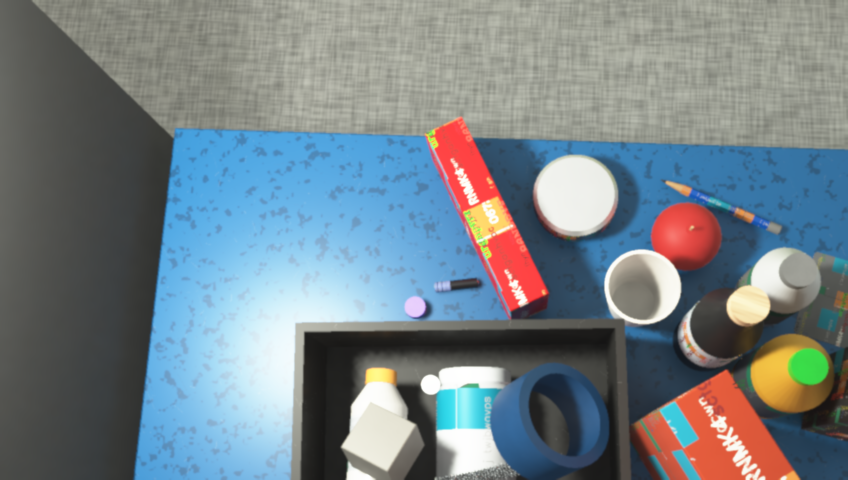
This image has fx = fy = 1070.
please estimate depth for the box near x=487, y=221
Give it in cm.
=> 101.9 centimetres.
Need depth of the block near x=383, y=444 from the camera. Give it in cm.
=> 93.2 centimetres.
depth from camera for the cup near x=642, y=287
Give it in cm.
=> 108.0 centimetres.
